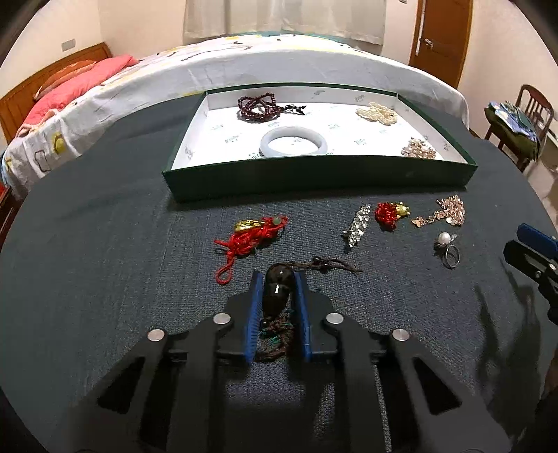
distance from the crystal clip at (x=357, y=225) to the red knot charm at (x=389, y=213) = 3.0 centimeters
measured depth of the dark pendant at (x=276, y=291) = 11.4 centimeters
d(the green tray at (x=314, y=174), the dark pendant at (x=276, y=291)) = 9.3 centimeters
the red knot charm at (x=389, y=213) depth (from camera) = 14.9 centimeters
